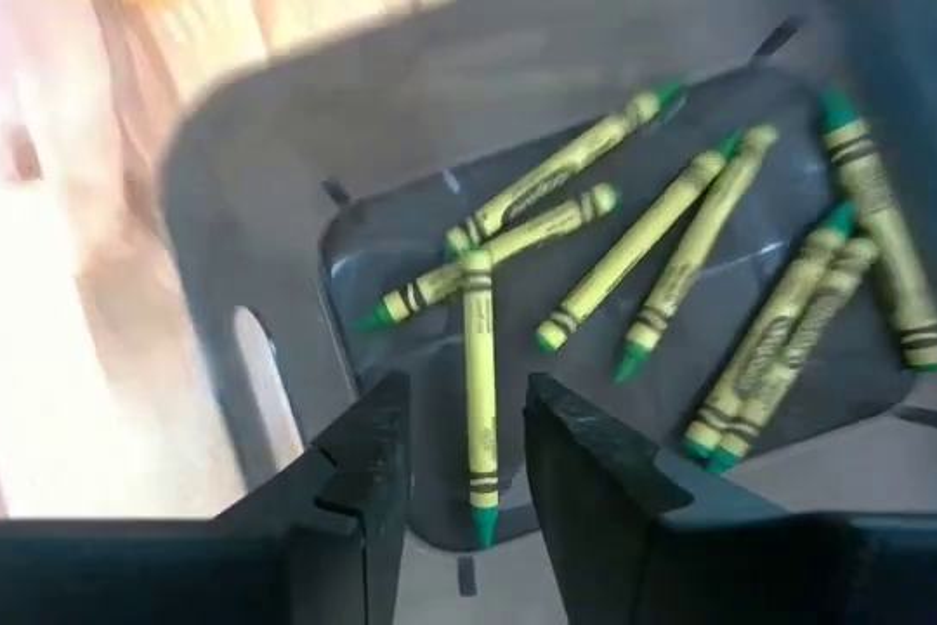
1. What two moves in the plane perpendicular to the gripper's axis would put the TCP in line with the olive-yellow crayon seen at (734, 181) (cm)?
9 cm to the right and 3 cm up
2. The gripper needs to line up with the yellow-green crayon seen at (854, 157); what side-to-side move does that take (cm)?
13 cm to the right
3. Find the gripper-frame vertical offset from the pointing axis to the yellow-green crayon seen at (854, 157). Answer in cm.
4 cm up
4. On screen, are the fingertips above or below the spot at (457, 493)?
above
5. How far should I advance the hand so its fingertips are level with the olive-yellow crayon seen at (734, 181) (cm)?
9 cm
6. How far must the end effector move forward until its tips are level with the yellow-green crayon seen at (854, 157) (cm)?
9 cm
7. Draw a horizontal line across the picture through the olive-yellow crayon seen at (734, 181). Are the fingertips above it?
no
